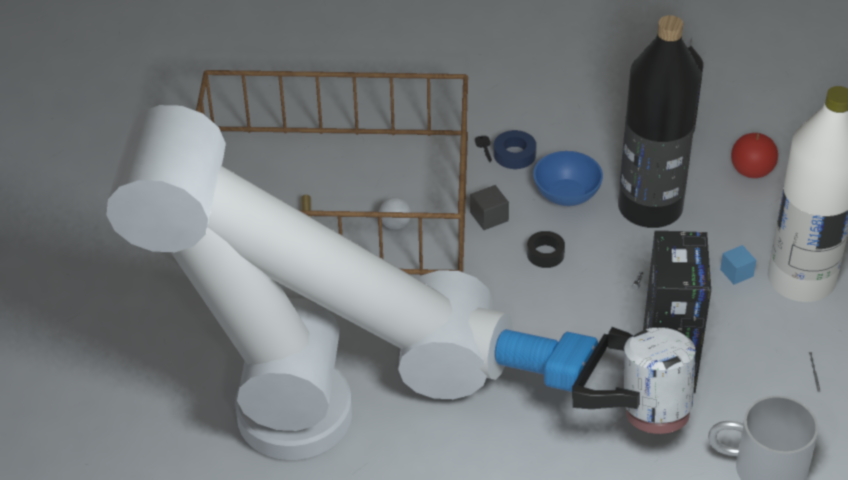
**Question:** What distance separates the cube at <489, 207> from the camera?
**Answer:** Estimated at 7.5 feet.

**Question:** Quick one: depth of the bottle at <659, 129>?
**Answer:** The camera is 7.1 feet from the bottle at <659, 129>.

**Question:** how far away is point <484, 169> from the camera in this shot
**Answer:** Close to 7.8 feet.

**Question:** How far away from the viewer does the ball at <395, 207> sit?
**Answer:** Estimated at 7.5 feet.

